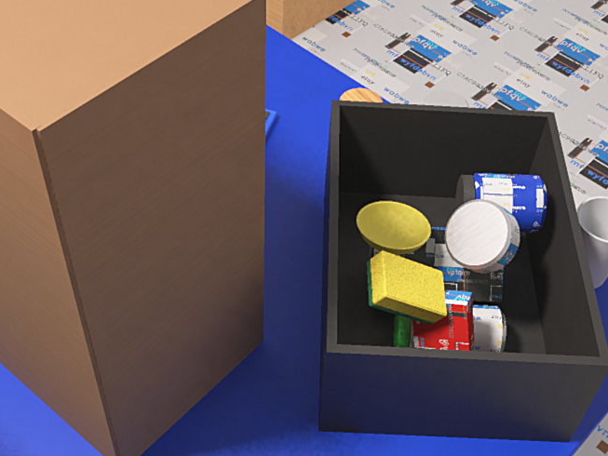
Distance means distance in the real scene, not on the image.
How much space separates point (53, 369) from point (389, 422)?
0.382 m

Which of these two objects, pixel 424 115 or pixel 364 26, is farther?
pixel 364 26

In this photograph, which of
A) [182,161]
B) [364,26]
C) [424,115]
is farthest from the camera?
[364,26]

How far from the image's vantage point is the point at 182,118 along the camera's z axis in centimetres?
74.4

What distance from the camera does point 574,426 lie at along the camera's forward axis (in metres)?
1.025

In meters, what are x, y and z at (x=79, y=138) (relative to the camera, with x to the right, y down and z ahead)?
(-0.165, -0.066, 0.656)

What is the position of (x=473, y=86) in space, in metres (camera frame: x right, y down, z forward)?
(0.501, -0.420, 2.619)

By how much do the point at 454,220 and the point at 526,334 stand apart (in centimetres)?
20.4

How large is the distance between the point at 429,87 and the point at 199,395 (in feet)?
5.679

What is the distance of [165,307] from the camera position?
0.888 m

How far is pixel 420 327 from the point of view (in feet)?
3.415

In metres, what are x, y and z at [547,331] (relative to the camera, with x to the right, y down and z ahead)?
(0.312, 0.133, 1.130)

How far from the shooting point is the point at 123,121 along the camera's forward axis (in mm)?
685

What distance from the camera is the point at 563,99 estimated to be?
2.597 metres

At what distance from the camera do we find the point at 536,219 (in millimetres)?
1090

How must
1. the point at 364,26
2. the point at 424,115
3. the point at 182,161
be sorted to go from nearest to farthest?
the point at 182,161
the point at 424,115
the point at 364,26

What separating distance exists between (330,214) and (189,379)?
0.823ft

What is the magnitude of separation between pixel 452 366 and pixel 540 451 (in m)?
0.202

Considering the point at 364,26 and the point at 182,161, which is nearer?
the point at 182,161

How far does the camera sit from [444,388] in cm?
97.1

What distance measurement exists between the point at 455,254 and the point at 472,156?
23.7 cm

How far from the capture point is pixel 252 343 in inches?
43.73
